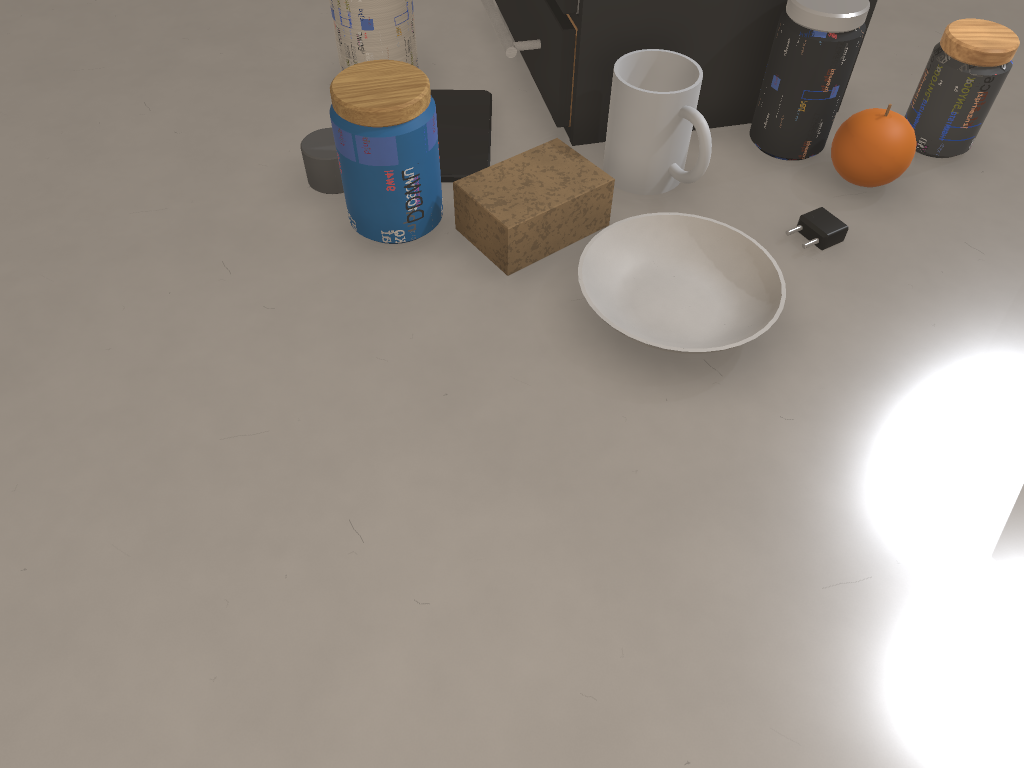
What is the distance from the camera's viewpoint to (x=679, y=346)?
0.567 metres

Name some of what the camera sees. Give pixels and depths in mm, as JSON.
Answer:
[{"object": "mug", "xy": [654, 122], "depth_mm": 641}]

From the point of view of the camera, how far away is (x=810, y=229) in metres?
0.646

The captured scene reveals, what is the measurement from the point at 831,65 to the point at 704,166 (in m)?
0.138

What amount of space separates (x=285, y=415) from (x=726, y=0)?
1.632ft

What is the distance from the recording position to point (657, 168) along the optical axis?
0.675 meters

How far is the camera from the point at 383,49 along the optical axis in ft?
2.493

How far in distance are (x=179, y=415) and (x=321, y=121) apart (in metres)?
0.363

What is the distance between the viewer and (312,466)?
507 millimetres

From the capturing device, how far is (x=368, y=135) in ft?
1.864

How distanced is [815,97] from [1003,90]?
0.943 feet

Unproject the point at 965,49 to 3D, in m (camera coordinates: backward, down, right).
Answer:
(-0.661, -0.278, 0.377)

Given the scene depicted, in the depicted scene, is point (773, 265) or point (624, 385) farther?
point (773, 265)

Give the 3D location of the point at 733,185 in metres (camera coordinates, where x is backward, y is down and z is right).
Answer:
(-0.705, -0.176, 0.197)

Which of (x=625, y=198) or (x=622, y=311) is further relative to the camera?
(x=625, y=198)

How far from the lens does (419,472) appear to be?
505mm

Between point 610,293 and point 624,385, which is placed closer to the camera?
point 624,385

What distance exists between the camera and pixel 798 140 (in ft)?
2.322
